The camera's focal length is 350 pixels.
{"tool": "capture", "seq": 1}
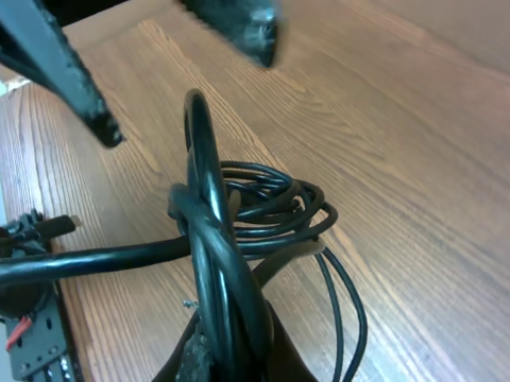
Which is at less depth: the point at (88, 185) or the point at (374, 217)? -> The point at (374, 217) is closer to the camera.
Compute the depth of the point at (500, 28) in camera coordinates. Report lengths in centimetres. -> The depth is 52.2 centimeters.
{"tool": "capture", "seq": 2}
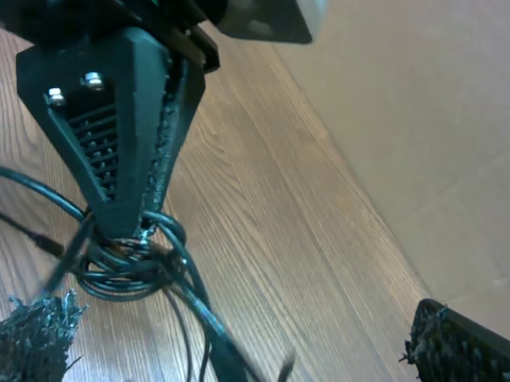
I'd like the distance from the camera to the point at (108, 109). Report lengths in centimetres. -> About 13.0 centimeters from the camera.
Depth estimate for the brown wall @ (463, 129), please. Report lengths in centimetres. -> About 51.7 centimeters from the camera.
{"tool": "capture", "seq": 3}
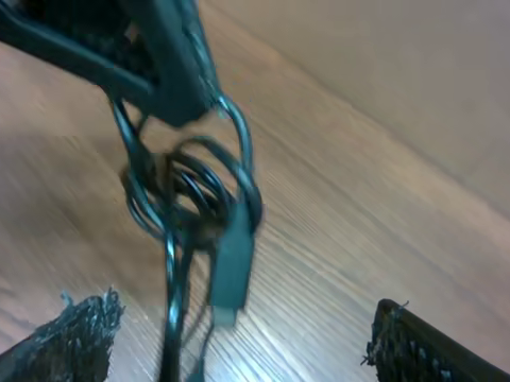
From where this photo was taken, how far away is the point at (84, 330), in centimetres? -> It's 7.7 centimeters away.
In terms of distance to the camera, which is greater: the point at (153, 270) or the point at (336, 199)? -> the point at (336, 199)
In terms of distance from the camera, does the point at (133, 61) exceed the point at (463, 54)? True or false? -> False
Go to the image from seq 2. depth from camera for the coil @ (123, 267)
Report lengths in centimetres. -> It's about 14.4 centimeters away.
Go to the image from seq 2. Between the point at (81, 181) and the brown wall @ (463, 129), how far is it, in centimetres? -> It's about 54.4 centimeters.
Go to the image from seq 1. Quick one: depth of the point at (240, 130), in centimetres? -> Maybe 57.9 centimeters.
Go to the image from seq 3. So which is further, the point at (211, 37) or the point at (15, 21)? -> the point at (211, 37)
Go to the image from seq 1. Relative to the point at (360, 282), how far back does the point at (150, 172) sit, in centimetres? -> About 14.9 centimeters further away.
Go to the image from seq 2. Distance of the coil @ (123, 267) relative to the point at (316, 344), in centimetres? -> Close to 39.6 centimeters.
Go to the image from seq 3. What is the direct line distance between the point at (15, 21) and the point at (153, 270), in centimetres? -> Best guess: 31.4 centimeters.
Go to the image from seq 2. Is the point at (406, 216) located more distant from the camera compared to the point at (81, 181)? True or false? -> True
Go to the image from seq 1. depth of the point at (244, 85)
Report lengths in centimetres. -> That's 63.6 centimeters.
